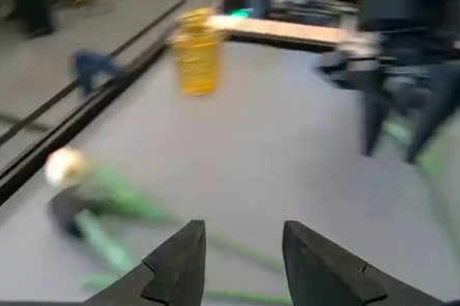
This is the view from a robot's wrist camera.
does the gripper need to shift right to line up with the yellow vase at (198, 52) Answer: no
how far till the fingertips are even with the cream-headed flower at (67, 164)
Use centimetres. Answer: Around 22.3 centimetres forward.
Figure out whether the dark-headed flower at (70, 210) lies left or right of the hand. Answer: Left.
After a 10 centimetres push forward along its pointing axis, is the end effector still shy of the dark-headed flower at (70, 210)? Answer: yes
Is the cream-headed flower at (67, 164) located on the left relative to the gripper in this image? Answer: yes
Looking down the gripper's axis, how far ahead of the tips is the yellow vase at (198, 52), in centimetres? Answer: Around 36.6 centimetres to go.
